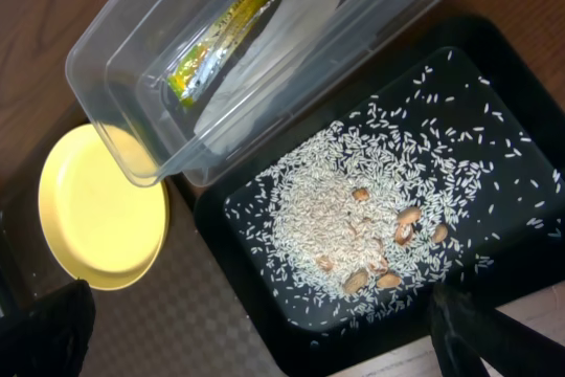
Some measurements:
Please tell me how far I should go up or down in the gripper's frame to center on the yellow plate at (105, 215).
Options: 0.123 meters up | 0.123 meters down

0.123 meters down

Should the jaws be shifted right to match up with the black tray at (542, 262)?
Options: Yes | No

Yes

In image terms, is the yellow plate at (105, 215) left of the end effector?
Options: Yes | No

Yes

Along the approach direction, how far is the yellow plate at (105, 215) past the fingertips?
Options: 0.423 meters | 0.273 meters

0.273 meters

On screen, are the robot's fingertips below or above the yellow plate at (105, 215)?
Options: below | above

below

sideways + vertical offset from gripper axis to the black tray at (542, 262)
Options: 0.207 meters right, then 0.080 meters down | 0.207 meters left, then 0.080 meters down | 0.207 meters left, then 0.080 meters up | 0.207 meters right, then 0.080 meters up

0.207 meters right, then 0.080 meters down

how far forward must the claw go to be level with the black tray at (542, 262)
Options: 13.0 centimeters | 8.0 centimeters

13.0 centimeters

